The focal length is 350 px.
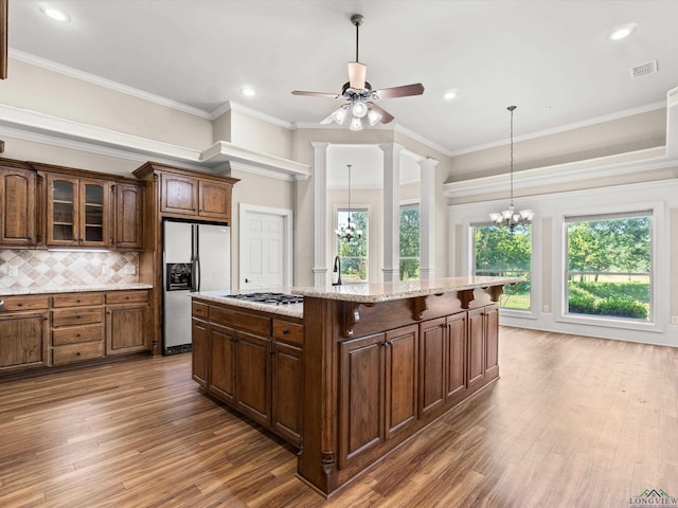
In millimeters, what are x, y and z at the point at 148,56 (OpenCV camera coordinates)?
(-2174, -2259, 4016)

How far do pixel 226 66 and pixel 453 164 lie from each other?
503 cm

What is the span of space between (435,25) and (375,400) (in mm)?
3516

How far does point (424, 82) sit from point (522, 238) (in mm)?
3742

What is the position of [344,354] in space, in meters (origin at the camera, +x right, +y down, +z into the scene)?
(0.03, 0.56, 1.95)

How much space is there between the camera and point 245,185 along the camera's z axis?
5.46m

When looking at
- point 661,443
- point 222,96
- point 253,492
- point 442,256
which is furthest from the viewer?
point 442,256

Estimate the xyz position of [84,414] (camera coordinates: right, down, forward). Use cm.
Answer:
(-204, 129, 282)

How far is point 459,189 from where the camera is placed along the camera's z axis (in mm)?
7156

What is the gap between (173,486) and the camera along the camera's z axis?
6.32 ft

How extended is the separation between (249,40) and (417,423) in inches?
158

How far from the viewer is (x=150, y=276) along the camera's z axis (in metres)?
4.55

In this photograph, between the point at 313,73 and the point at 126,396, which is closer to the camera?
the point at 126,396

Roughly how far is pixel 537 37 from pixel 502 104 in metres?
1.61

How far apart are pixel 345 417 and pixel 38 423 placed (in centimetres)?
244

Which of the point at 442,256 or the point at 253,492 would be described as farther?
the point at 442,256

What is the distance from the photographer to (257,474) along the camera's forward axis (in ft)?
6.70

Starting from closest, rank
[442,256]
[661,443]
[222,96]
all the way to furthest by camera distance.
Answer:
[661,443], [222,96], [442,256]

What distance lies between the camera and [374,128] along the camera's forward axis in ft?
19.1

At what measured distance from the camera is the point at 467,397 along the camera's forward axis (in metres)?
3.13

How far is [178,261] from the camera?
181 inches

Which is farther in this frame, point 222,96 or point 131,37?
point 222,96

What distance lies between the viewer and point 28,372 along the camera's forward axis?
373 centimetres
